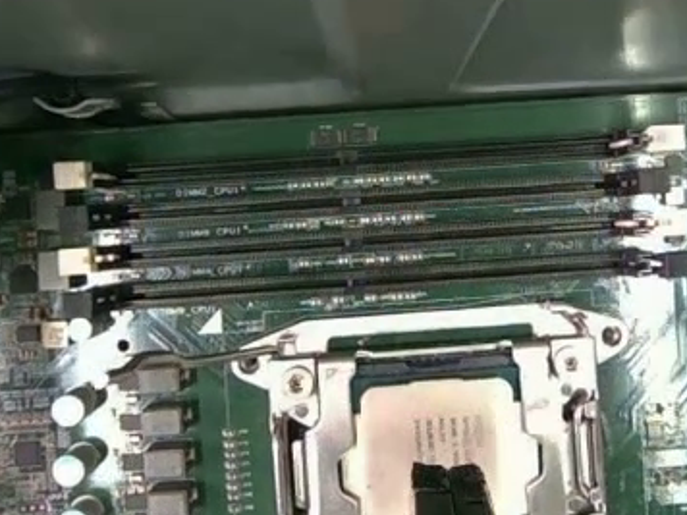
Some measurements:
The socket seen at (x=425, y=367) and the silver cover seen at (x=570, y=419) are 39 millimetres apart.
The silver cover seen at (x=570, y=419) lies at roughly 193 millimetres from the camera.
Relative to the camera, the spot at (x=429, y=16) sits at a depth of 120 millimetres.
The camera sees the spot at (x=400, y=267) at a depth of 198 millimetres.
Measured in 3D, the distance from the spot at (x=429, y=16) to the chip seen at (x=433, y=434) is 111 millimetres.
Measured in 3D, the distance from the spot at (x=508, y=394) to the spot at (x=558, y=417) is 14 millimetres.
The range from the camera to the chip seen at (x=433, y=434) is 193 millimetres.
